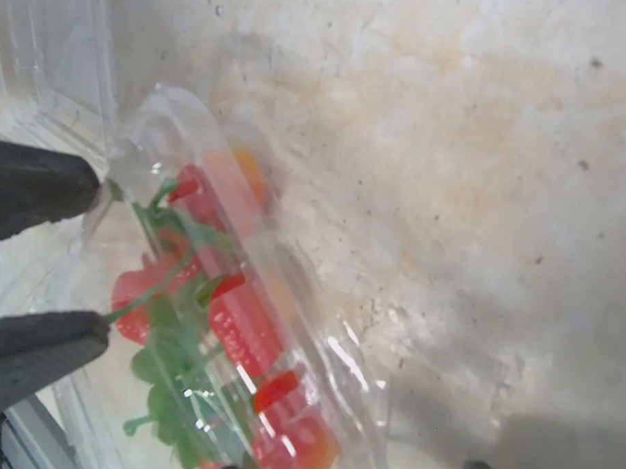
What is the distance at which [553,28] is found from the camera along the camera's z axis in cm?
7.4

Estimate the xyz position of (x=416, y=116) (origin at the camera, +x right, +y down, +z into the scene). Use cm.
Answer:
(2.2, -2.3, 9.4)

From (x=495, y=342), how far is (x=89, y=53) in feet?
0.581

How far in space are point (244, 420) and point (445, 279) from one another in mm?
60

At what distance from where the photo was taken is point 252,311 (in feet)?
0.381

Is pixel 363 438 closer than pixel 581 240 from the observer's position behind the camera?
No

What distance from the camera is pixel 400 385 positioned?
4.22 inches

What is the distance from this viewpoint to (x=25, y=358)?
0.311 ft

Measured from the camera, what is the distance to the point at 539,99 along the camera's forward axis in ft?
0.253

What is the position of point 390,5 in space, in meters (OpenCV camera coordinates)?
(0.017, -0.046, 0.094)

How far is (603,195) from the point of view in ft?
0.239

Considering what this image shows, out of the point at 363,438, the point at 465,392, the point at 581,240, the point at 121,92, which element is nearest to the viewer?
the point at 581,240

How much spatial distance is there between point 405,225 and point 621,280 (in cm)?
4.2

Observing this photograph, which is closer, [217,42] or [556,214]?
[556,214]

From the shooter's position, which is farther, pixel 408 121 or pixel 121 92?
pixel 121 92

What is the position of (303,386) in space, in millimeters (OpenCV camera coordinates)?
(-2, 34, 116)

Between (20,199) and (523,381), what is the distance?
0.400 ft

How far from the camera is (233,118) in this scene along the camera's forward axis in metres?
0.133

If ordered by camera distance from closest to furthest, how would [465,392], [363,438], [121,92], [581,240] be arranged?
[581,240], [465,392], [363,438], [121,92]

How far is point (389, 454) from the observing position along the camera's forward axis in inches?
4.43

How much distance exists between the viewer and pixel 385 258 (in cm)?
10.5

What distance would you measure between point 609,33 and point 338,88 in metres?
0.056
